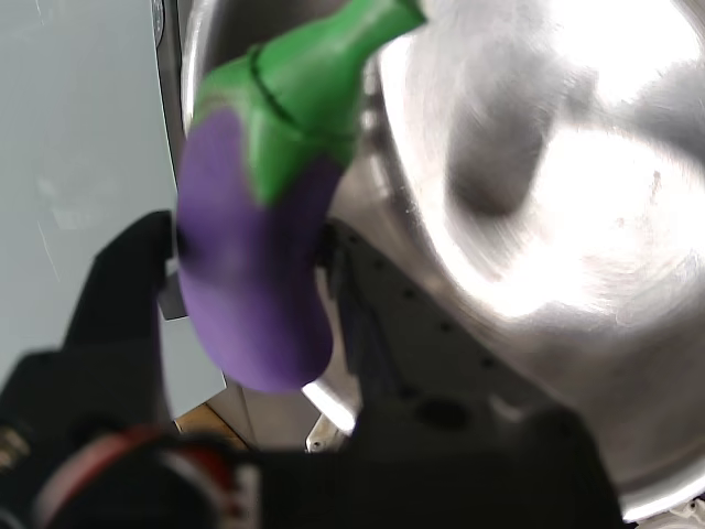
The camera depth at the spot at 167,25 is 33.1 cm.
In this image, the depth of the spot at 164,33 is roughly 33.6 cm.
Taking depth into account, the spot at 173,120 and the spot at 392,223 are 24.5 cm apart.
